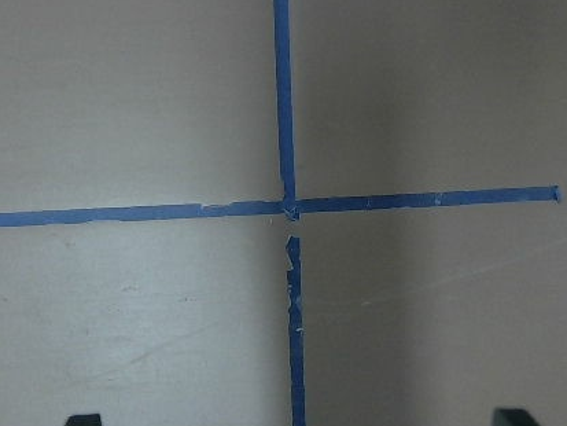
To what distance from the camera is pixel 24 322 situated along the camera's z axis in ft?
1.505

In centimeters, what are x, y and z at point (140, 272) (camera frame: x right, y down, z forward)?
(-10.3, 4.3, 45.7)

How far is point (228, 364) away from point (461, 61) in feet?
0.896

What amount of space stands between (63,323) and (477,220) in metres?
0.308

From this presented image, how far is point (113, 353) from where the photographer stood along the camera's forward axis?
467mm

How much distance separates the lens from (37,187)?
0.441 meters

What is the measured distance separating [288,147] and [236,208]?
5.7 centimetres

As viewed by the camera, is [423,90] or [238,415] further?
[238,415]

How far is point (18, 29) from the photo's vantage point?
0.421 metres

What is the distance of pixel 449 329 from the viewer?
0.479 metres

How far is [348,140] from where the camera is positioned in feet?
1.471

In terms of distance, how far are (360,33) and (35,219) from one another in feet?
0.861

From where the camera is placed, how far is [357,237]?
0.462 metres

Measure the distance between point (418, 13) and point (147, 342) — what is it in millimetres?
302

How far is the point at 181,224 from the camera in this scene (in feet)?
1.484

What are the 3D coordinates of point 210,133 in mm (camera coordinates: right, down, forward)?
(-51, -55, 442)

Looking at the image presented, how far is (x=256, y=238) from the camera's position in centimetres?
45.7

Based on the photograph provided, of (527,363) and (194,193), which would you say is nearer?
(194,193)

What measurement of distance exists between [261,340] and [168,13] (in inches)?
9.53

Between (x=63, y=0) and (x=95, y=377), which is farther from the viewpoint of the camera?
(x=95, y=377)

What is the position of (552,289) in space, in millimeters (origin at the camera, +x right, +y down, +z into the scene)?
(195, 55, 477)
